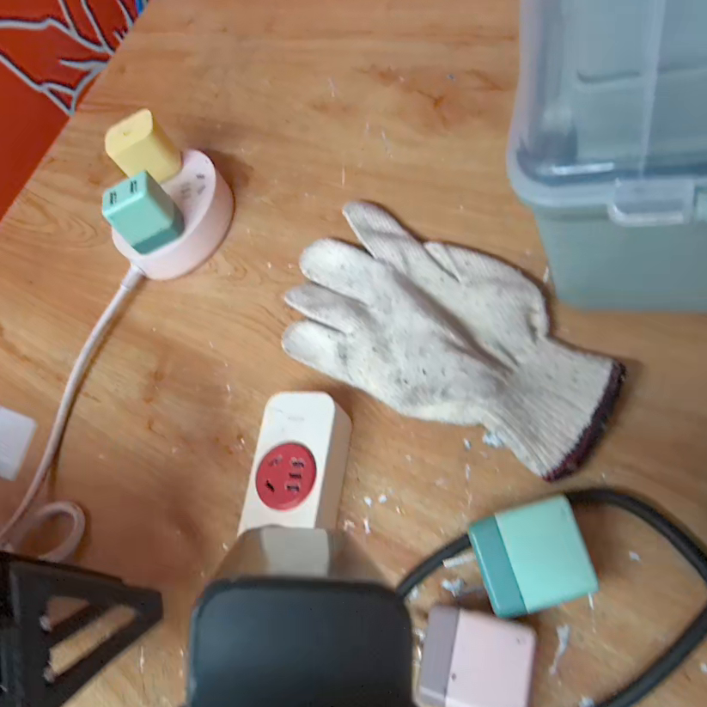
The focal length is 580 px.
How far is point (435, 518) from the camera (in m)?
0.308
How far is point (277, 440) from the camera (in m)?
0.332
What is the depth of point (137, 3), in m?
0.718
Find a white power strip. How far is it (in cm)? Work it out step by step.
Location: (292, 496)
Endpoints: (253, 458), (344, 473)
Apparent size = √((344 - 253)² + (473 - 458)²) = 92 px
Actual size ≈ 5.2 cm
Depth = focal length · actual size / apparent size = 580 · 5.2 / 92 = 32.8 cm
